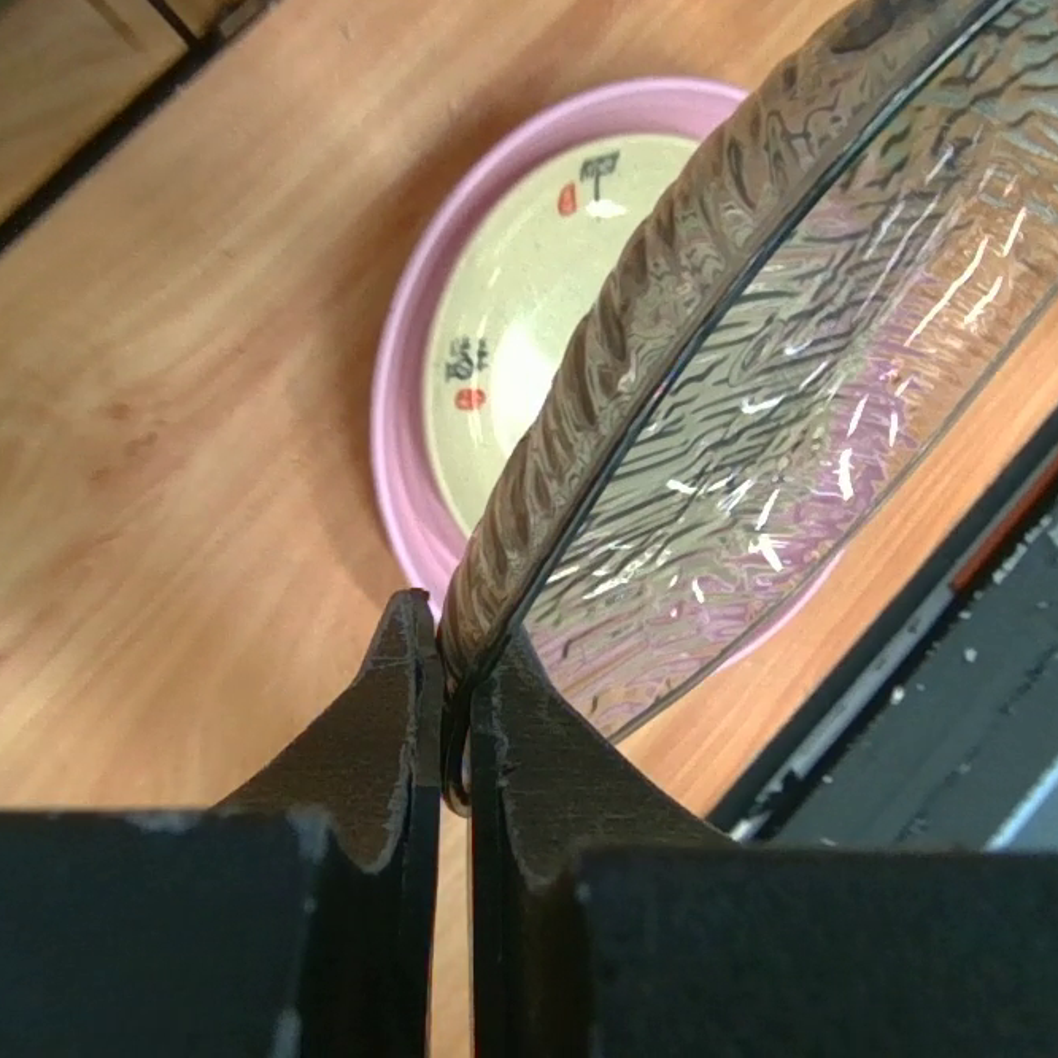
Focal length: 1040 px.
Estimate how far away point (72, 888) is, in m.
0.032
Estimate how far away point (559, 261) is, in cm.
32.2
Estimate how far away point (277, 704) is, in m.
0.330
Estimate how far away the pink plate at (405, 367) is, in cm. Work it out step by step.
Actual size ~ 14.6 cm
Edge pixels: (379, 510), (634, 80)
Size in pixels = sqrt((634 - 379)**2 + (510 - 80)**2) = 500 px
Distance from the camera = focal length * actual size / size in pixels = 1040 * 14.6 / 500 = 30.4 cm
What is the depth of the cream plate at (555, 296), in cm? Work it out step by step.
Actual size ~ 11.1 cm
Edge pixels: (428, 455), (614, 136)
Size in pixels = sqrt((614 - 428)**2 + (455 - 136)**2) = 369 px
Distance from the camera = focal length * actual size / size in pixels = 1040 * 11.1 / 369 = 31.3 cm
